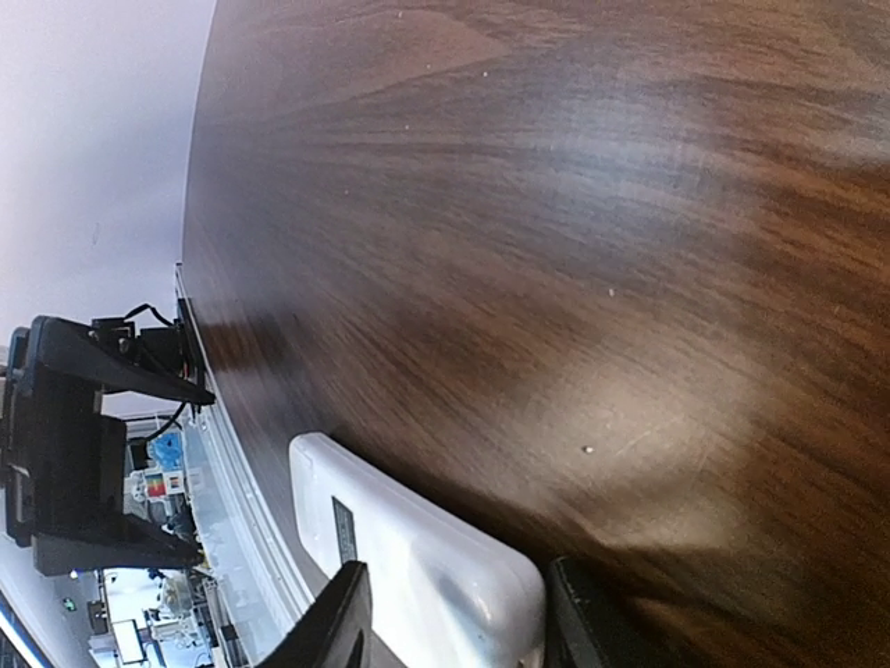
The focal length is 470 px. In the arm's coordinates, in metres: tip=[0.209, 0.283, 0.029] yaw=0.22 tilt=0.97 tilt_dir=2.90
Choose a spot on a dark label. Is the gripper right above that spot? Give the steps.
Dark label: at (344, 518)
Going straight down, the gripper lands at: (459, 583)
Error right in the image ~ -0.060 m
Error up in the image ~ -0.006 m (measured parallel to the ground, though from here the point appears above the landing spot)
Image right, in the arm's axes = (cos(yaw), sin(yaw)) = (cos(0.22), sin(0.22)) = (0.976, 0.218)
Image up, in the arm's axes = (-sin(yaw), cos(yaw)) = (-0.218, 0.976)
Move = error right * image right + error up * image up = -0.060 * (0.976, 0.218) + (-0.006) * (-0.218, 0.976) = (-0.057, -0.019) m
Goal = tip + move = (0.209, 0.283) + (-0.057, -0.019) = (0.152, 0.264) m
Distance to move = sqrt((-0.057)**2 + (-0.019)**2) = 0.060 m
Lined up (within 0.02 m)? 0.060 >= 0.02, so no
